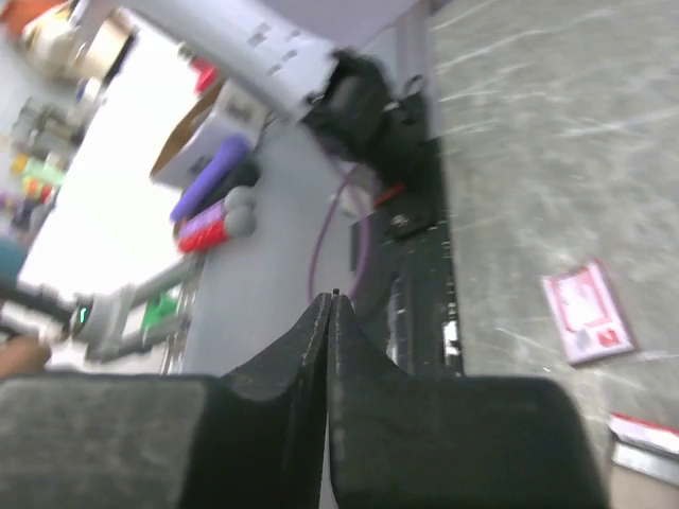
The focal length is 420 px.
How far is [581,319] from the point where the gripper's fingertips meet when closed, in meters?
0.21

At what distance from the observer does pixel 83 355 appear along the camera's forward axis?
93.2 cm

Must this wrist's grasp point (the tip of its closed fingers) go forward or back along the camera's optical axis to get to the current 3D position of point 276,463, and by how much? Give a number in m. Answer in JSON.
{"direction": "back", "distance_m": 0.093}

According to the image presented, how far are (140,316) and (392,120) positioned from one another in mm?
735

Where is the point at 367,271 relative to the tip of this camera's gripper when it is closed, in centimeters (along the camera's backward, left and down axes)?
(-30.9, -2.7, 0.3)

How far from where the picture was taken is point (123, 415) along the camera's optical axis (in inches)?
1.26

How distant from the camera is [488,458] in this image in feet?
0.10

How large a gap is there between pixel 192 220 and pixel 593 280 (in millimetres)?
696

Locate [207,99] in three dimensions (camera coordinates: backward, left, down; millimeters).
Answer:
(-883, 298, -326)

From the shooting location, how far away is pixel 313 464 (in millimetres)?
68

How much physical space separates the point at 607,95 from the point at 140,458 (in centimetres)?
42.0

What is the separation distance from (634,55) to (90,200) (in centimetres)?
192.0

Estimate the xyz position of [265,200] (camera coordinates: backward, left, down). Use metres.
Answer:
(-0.694, 0.136, -0.085)

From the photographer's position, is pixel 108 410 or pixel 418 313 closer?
pixel 108 410

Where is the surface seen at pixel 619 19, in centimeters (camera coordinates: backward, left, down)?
(-37.0, -24.4, -20.9)

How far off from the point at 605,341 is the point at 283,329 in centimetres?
35.6

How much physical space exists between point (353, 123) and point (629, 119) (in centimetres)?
22.6

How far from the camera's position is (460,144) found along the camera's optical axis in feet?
1.46

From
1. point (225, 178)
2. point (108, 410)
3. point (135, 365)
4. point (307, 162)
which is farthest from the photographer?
point (135, 365)

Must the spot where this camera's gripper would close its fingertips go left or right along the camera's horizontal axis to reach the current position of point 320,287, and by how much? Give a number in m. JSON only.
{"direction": "left", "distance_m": 0.026}

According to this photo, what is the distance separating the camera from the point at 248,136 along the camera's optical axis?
2.568ft

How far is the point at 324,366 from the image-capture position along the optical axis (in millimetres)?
86

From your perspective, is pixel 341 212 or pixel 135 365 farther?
pixel 135 365

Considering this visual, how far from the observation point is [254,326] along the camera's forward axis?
57.2 cm

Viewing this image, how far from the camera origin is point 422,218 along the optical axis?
16.85 inches

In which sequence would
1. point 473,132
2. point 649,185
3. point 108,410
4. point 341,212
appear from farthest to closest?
point 341,212 > point 473,132 > point 649,185 > point 108,410

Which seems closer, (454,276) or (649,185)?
(649,185)
